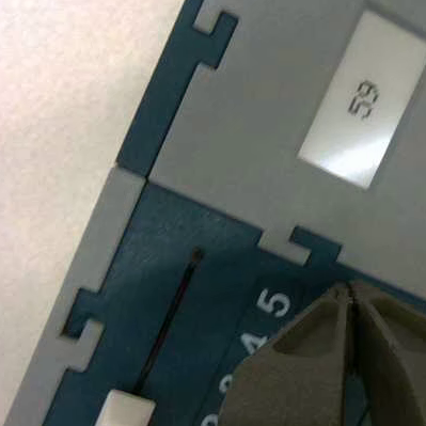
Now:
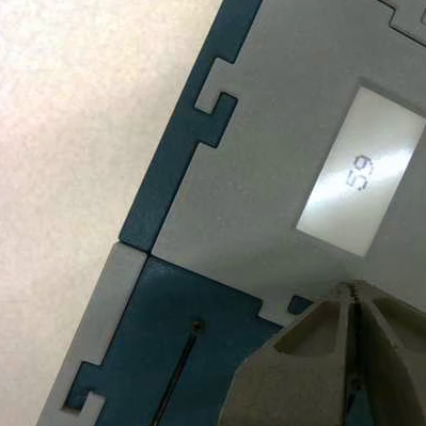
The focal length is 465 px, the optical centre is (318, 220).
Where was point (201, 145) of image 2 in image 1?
[200, 67]
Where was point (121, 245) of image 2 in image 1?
[119, 168]
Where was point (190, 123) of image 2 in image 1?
[189, 43]
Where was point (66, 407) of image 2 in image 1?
[64, 334]
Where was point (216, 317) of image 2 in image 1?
[216, 245]
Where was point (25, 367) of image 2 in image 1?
[21, 293]
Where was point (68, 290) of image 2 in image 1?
[65, 215]
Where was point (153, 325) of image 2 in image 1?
[152, 252]
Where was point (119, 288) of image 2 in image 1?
[116, 213]
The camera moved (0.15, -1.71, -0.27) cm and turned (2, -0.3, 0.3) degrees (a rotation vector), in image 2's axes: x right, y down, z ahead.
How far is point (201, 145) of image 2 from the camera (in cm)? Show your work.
Match in image 1: (200, 67)
Lens distortion: small
Without the rotation = (200, 67) rotated by (-2, 0.3, -0.3) degrees = (203, 86)
Shift in y = 86 - 145 = -59 px
Pixels from centre = 86 - 220 = -134 px
Depth = (focal length × move down - pixels from centre × move ahead) / shift = (465 × (-1.71) - (-134) × (-0.27)) / (-59) = (-795.15 - 36.18) / (-59) = -831.33 / (-59) = 14.1 cm
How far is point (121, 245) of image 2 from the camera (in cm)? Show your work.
Match in image 1: (119, 168)
Lens distortion: small
Without the rotation = (119, 168) rotated by (-2, 0.3, -0.3) degrees = (122, 186)
Shift in y = 186 - 245 = -59 px
Pixels from centre = 186 - 220 = -34 px
Depth = (focal length × move down - pixels from centre × move ahead) / shift = (465 × (-1.71) - (-34) × (-0.27)) / (-59) = (-795.15 - 9.18) / (-59) = -804.33 / (-59) = 13.6 cm
